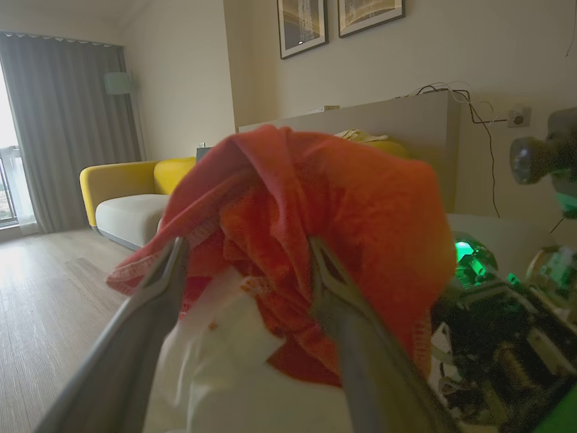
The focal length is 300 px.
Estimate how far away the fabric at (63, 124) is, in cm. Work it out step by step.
Physical span ≈ 115.1 cm
Edges: (17, 135), (131, 109)
Span in the image = sqrt((131 - 17)^2 + (135 - 109)^2) = 117 px
Distance from the camera = focal length * physical span / span in the image = 300 * 115.1 / 117 = 295.1 cm
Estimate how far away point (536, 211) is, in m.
1.317
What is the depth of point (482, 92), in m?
1.415
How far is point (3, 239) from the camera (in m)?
2.783
